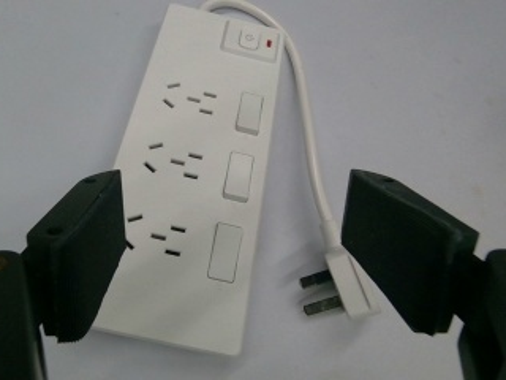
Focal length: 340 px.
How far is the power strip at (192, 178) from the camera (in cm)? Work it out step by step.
Actual size ≈ 8.2 cm
Endpoints: (115, 167), (262, 188)
Size in pixels = √((262 − 115)² + (188 − 167)²) = 148 px
Depth = focal length × actual size / size in pixels = 340 × 8.2 / 148 = 18.8 cm
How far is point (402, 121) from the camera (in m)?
0.254
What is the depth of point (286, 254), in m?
0.206
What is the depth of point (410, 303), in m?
0.081
